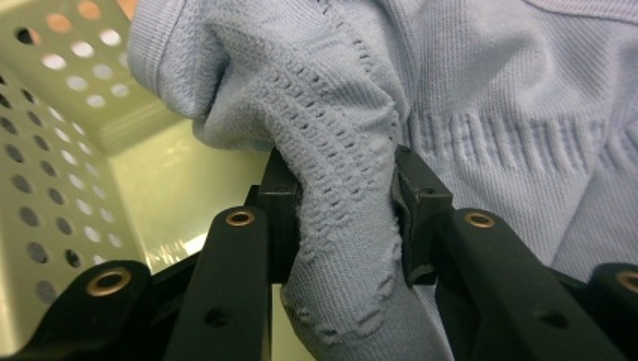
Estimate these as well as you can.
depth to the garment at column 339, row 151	86 millimetres.
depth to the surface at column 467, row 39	113 millimetres.
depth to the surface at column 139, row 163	205 millimetres.
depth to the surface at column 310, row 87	86 millimetres.
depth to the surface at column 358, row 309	81 millimetres.
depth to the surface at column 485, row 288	57 millimetres.
